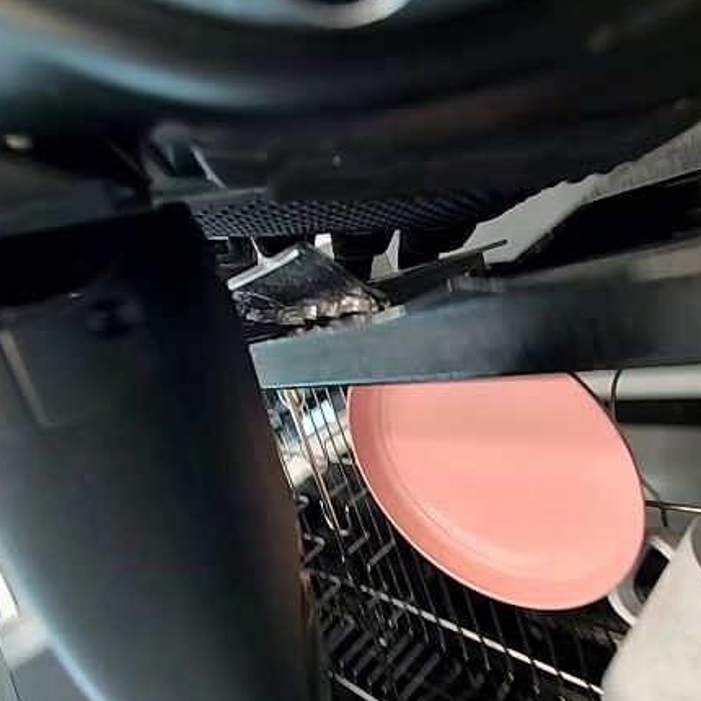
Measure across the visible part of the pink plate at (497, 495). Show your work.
Physical size ~ 16.7 cm
Endpoints: (379, 503), (639, 487)
Apparent size = sqrt((639 - 379)**2 + (503 - 487)**2) = 260 px
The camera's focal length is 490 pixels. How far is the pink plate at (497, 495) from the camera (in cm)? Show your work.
Depth = focal length * physical size / apparent size = 490 * 16.7 / 260 = 31.5 cm
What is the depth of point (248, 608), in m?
0.06
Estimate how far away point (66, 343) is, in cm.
4.7
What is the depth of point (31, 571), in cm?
5.5
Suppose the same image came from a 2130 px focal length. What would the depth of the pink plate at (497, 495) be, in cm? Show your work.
Depth = focal length * physical size / apparent size = 2130 * 16.7 / 260 = 136.8 cm
